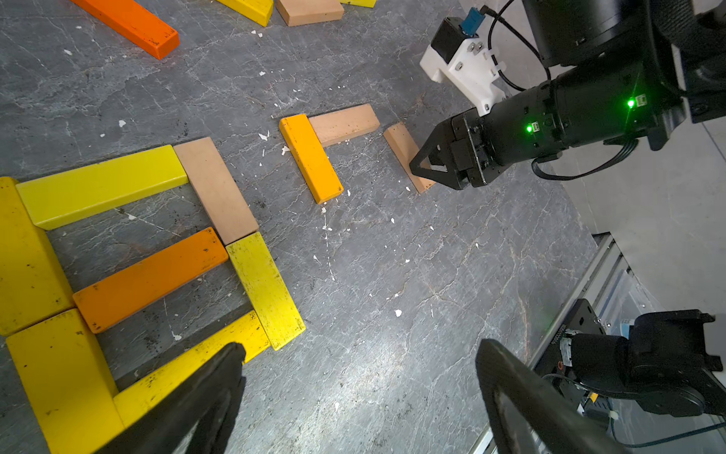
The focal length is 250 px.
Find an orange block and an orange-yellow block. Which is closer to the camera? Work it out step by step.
Orange block: at (117, 297), depth ≈ 16.9 cm
Orange-yellow block: at (298, 133), depth ≈ 26.4 cm
Compare the depths: 16.9 < 26.4
Closer to the camera: orange block
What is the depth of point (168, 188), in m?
0.207
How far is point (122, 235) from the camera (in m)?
0.190
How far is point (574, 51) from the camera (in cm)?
17.1
